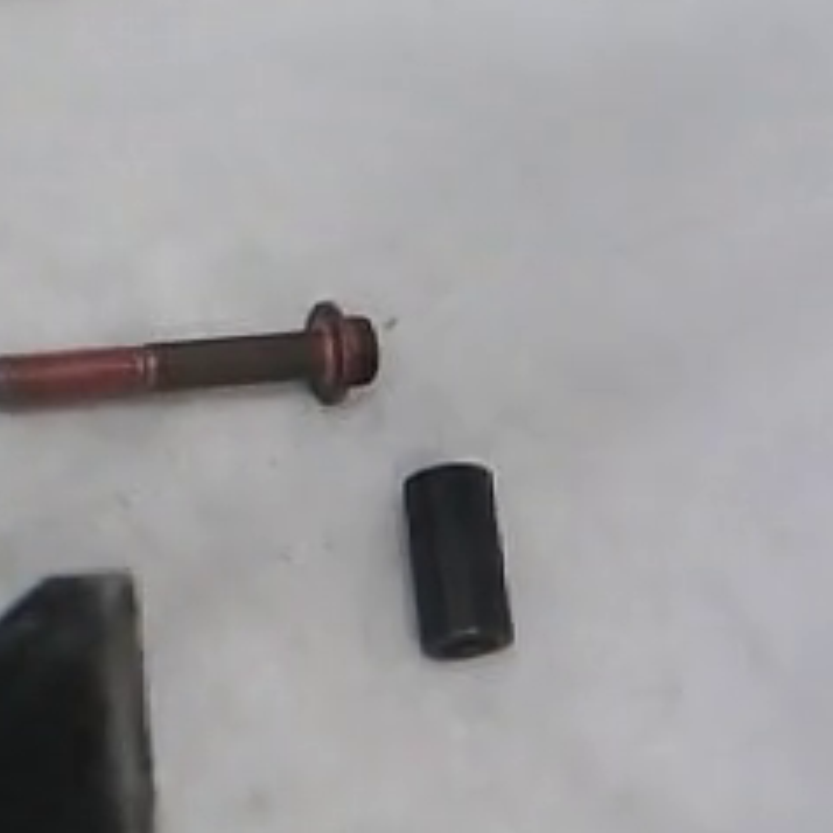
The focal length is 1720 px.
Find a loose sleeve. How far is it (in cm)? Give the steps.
Pixel: (463, 561)
Endpoints: (444, 463), (468, 658)
Apparent span = sqrt((468 - 444)^2 + (658 - 463)^2) = 196 px
True span: about 3.6 cm
Depth = focal length * true span / apparent span = 1720 * 3.6 / 196 = 31.6 cm
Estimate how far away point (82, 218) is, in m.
0.330
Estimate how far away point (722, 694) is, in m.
0.353
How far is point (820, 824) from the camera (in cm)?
35.0
